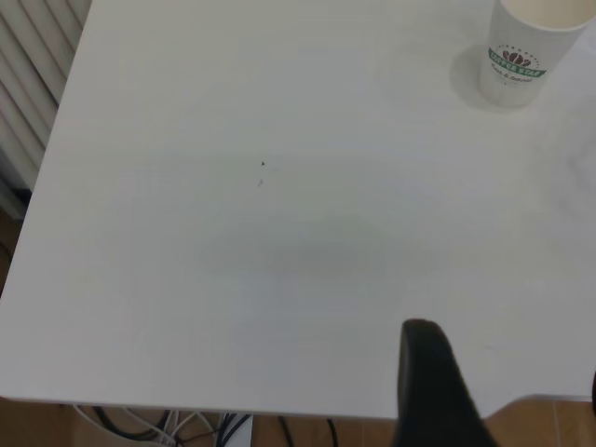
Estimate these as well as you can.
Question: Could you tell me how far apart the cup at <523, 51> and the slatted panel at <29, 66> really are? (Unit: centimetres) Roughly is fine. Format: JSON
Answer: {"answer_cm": 68}

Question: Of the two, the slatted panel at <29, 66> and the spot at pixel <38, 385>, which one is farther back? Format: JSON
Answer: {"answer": "slatted panel at <29, 66>"}

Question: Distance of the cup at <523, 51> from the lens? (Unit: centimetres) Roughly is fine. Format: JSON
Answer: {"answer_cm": 51}

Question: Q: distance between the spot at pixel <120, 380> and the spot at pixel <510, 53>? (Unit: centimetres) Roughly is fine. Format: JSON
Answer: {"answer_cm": 45}

